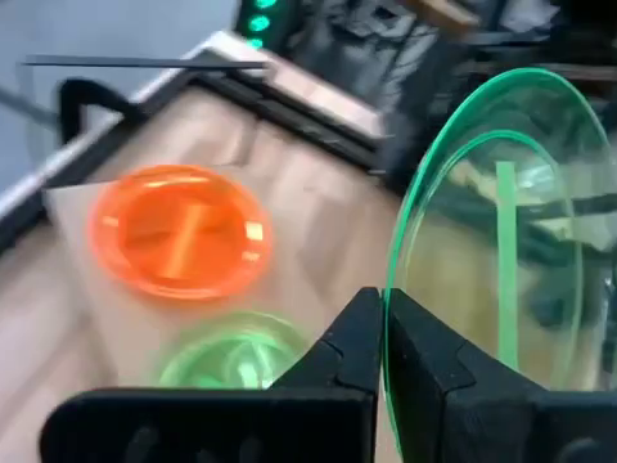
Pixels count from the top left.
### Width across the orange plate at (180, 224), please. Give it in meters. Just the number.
0.162

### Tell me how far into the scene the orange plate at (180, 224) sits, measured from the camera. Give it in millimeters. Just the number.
409

